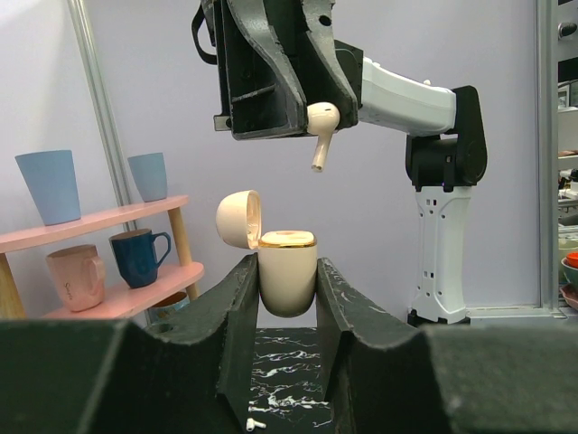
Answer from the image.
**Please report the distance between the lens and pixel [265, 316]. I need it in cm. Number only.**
95.3

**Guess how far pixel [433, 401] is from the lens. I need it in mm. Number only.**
33

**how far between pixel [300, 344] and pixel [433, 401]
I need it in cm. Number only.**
79.3

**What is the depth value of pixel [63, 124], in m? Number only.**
0.826

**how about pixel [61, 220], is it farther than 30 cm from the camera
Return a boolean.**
True

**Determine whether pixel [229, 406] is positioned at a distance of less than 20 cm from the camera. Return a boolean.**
True

